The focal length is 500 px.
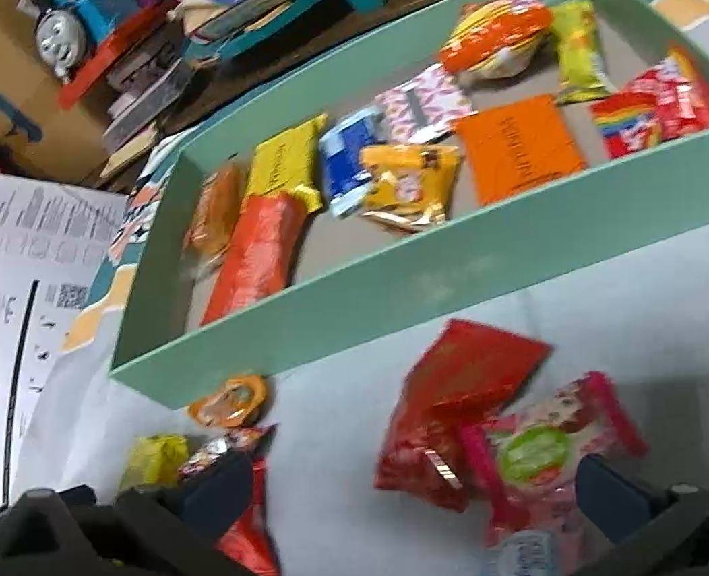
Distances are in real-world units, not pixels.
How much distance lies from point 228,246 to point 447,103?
0.622 feet

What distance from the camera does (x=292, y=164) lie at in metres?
0.366

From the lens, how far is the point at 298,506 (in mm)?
233

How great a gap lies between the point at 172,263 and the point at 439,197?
0.222m

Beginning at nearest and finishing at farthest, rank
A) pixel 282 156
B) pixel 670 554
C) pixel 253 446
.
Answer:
pixel 670 554 → pixel 253 446 → pixel 282 156

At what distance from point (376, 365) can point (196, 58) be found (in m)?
0.513

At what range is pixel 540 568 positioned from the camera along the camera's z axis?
5.76 inches

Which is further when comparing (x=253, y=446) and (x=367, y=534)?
(x=253, y=446)

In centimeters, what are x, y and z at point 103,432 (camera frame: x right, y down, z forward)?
(-20.9, 11.2, 36.2)

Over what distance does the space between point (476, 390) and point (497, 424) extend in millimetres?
17

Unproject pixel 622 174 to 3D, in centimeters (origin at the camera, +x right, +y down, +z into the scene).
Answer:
(10.5, -4.8, 17.6)

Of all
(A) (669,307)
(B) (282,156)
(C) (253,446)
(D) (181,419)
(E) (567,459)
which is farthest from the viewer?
(B) (282,156)

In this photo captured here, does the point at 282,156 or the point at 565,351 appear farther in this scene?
the point at 282,156

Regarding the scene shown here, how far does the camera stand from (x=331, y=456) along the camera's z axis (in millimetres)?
239

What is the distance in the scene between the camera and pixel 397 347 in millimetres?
254

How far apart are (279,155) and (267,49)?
0.326 meters

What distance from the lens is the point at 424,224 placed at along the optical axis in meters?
0.271

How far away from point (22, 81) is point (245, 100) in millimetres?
447

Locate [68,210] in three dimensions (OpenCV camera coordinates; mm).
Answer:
(-477, -137, 730)

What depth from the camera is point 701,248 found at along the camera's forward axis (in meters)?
0.189

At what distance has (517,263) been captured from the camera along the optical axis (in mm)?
217

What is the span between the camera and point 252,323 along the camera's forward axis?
251 millimetres

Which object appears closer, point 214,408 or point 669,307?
point 669,307
